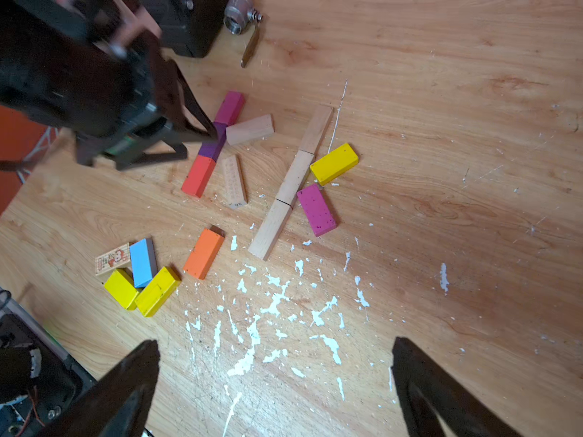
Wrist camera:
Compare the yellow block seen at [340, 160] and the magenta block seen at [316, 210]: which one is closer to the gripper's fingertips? the magenta block
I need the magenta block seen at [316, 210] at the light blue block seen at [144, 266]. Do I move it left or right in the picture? left
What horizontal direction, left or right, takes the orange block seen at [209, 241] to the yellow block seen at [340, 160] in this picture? right
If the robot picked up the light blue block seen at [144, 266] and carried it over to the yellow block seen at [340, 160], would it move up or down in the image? up
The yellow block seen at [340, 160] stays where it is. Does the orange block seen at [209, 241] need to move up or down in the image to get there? up
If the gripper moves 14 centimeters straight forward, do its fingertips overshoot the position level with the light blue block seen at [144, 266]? no
